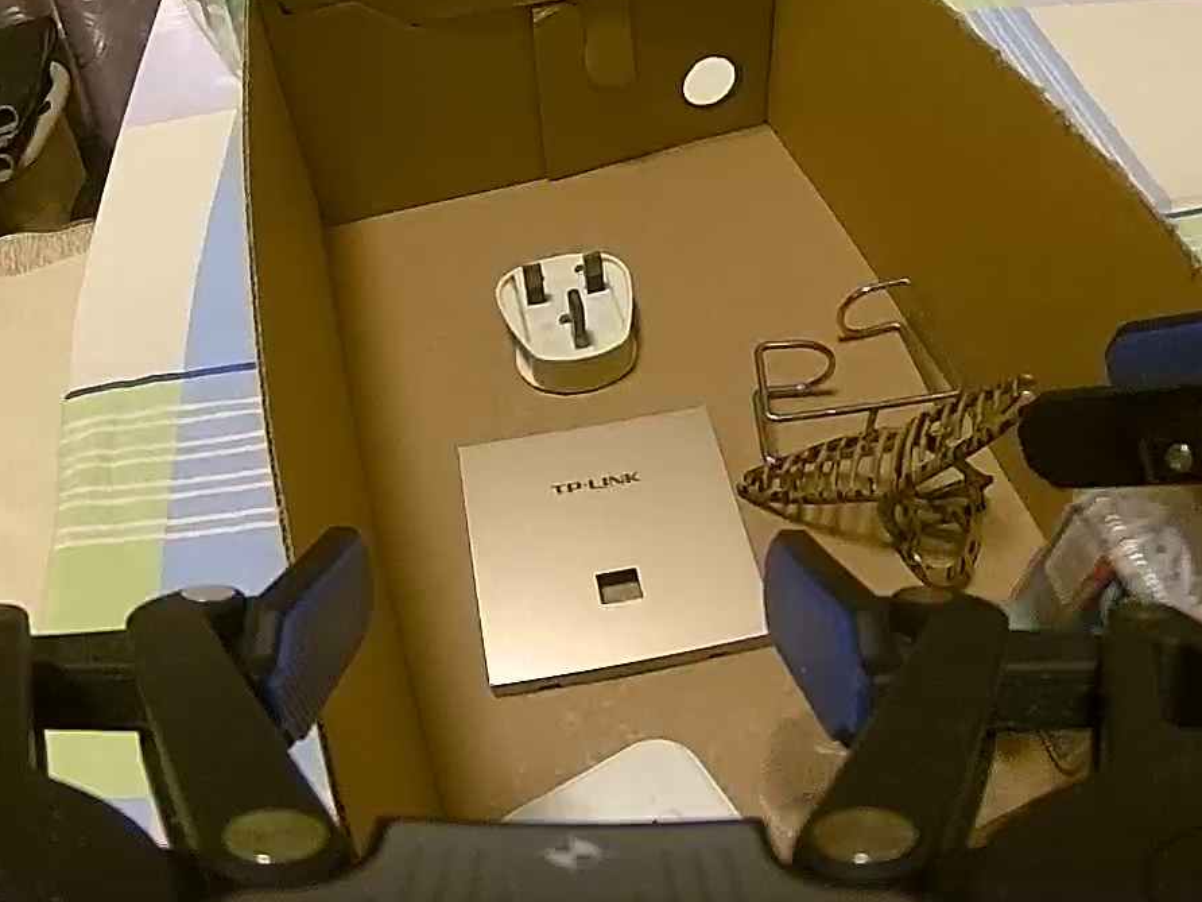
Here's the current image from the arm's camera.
**Question:** From the camera, which is not to the left of the other, the leopard-patterned clip or the white plug adapter?
**Answer:** The leopard-patterned clip.

**Question:** Would a leftward swipe starting at the white plug adapter, as seen by the camera, head toward the leopard-patterned clip?
**Answer:** No.

